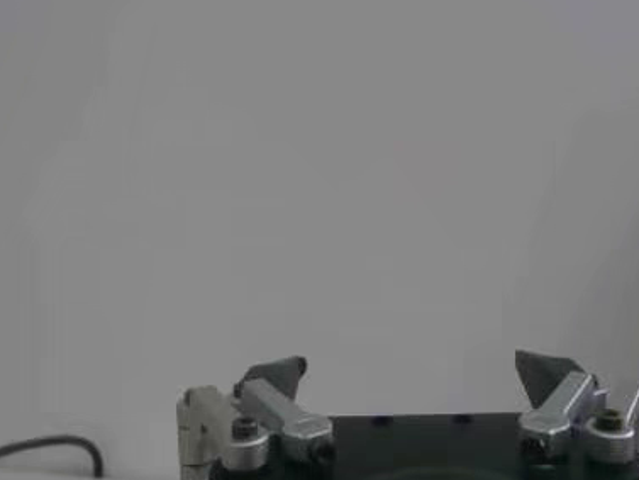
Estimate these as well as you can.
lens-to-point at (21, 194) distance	544 mm
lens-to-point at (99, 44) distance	550 mm
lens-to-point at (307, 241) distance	539 mm
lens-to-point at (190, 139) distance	544 mm
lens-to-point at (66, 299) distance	535 mm
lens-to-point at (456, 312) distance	537 mm
